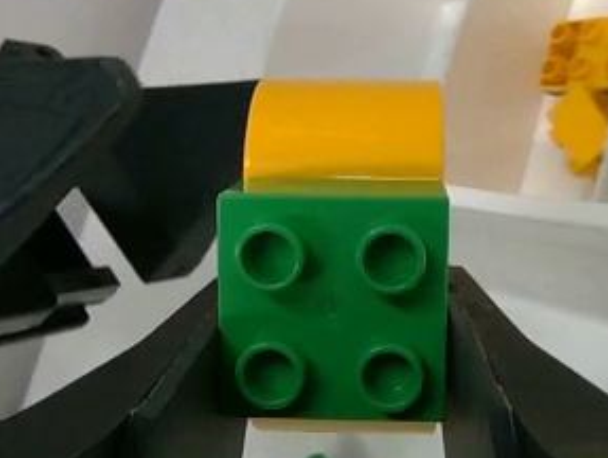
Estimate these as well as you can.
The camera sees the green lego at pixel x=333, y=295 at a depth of 11.9cm.
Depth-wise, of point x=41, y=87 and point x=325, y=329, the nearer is point x=325, y=329.
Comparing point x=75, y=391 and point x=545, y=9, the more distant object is point x=545, y=9.
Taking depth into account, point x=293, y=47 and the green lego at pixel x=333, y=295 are 29.7cm apart.
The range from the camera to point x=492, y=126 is 34.2cm.
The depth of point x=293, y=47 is 39.9cm.
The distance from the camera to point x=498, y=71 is 34.1cm.
